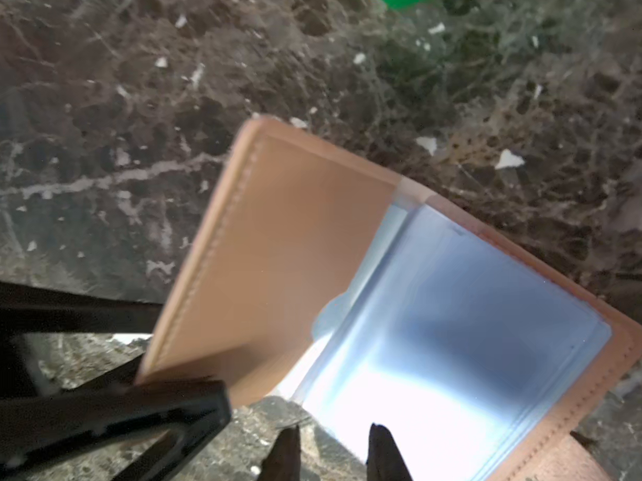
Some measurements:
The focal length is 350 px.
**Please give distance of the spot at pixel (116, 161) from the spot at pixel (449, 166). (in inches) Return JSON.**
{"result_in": 6.7}

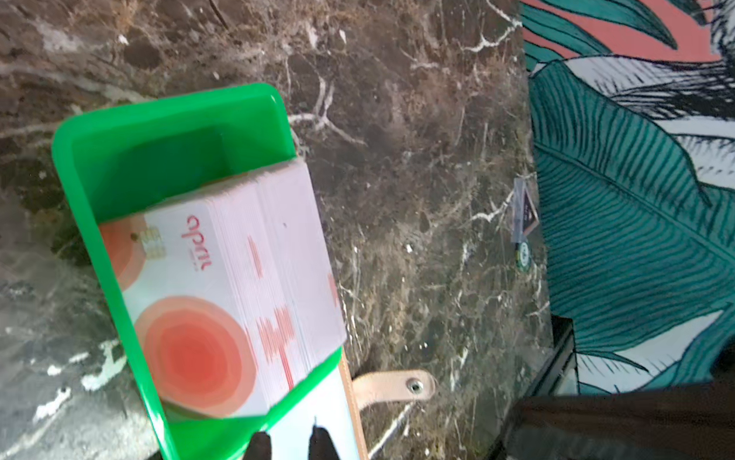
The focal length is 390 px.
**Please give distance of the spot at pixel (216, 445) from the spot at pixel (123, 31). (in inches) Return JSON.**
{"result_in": 6.5}

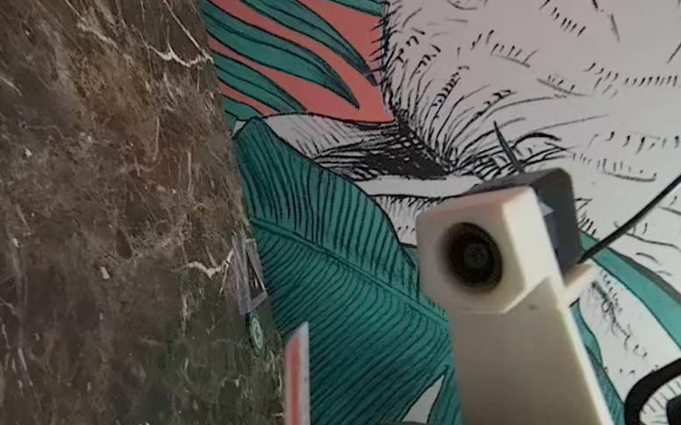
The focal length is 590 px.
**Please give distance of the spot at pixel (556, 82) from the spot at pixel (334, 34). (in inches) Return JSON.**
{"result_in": 9.1}

